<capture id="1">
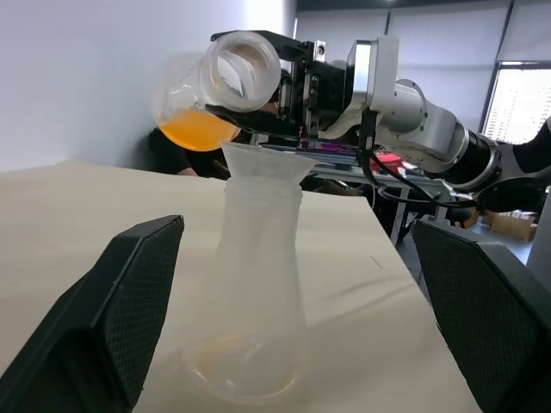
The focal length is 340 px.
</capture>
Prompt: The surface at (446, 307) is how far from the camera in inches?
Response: Approx. 3 inches.

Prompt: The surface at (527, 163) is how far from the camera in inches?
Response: Approx. 13 inches.

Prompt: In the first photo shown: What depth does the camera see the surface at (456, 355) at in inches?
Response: Approx. 3 inches.

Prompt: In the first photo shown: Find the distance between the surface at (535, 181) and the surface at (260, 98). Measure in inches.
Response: Approx. 11 inches.

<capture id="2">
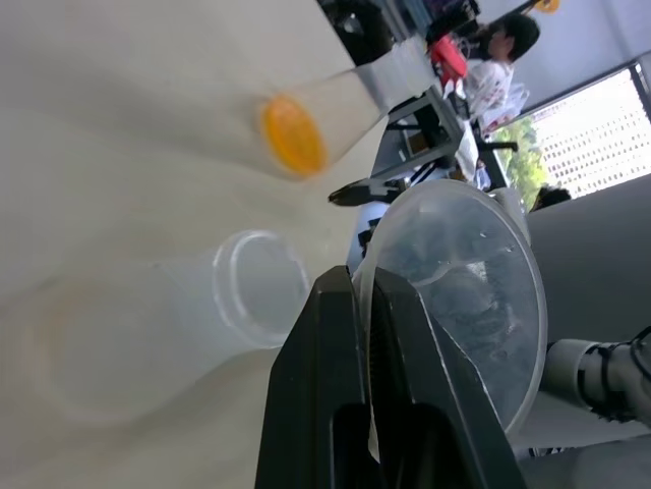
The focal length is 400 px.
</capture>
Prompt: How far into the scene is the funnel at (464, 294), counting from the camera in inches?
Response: Approx. 5 inches.

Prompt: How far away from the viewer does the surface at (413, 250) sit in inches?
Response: Approx. 5 inches.

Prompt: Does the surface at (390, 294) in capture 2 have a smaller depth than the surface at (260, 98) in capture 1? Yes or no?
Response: Yes.

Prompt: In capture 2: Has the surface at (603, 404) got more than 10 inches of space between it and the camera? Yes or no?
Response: Yes.

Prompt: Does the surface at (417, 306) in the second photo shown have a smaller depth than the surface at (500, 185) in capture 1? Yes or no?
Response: Yes.

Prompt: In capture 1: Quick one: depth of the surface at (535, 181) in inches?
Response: Approx. 13 inches.

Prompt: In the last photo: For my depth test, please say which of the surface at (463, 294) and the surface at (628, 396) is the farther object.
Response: The surface at (628, 396).

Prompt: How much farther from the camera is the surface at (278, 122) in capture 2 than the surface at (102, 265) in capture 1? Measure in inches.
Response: 12 inches.

